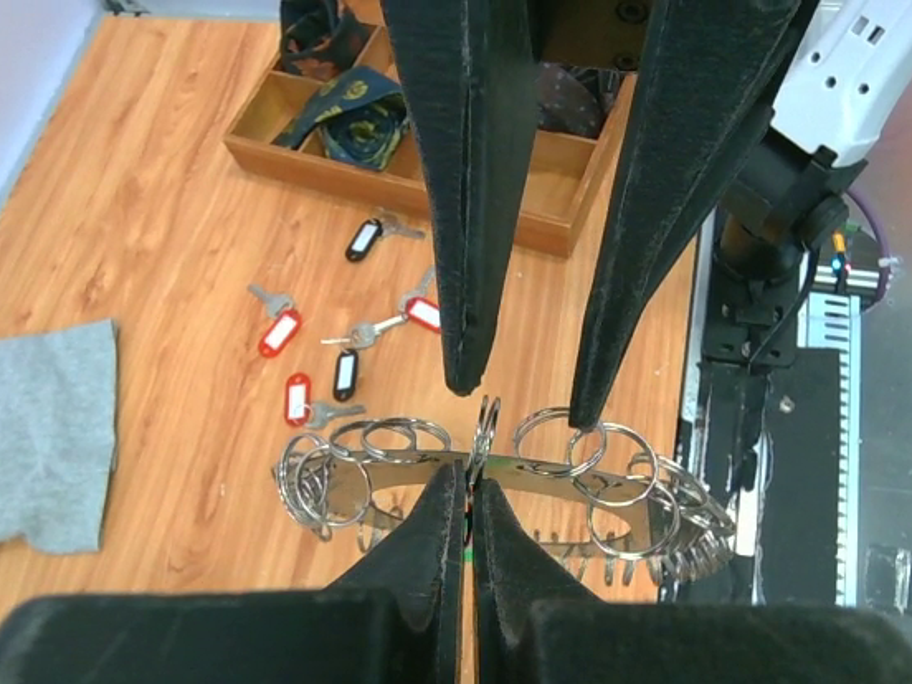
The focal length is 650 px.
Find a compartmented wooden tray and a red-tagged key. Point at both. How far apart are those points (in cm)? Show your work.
Compartmented wooden tray: at (569, 166), depth ≈ 58.2 cm
Red-tagged key: at (280, 334), depth ≈ 57.0 cm
Gap across the image ≈ 30.0 cm
Depth gap = 58.2 - 57.0 = 1.2 cm
Straight-line distance = √(gap across the image² + depth gap²) = √(30.0² + 1.2²) = 30.0 cm
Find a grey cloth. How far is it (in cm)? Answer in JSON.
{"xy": [22, 405], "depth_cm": 56.4}
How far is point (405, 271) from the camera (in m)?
0.58
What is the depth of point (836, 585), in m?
0.45
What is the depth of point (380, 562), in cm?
8.8
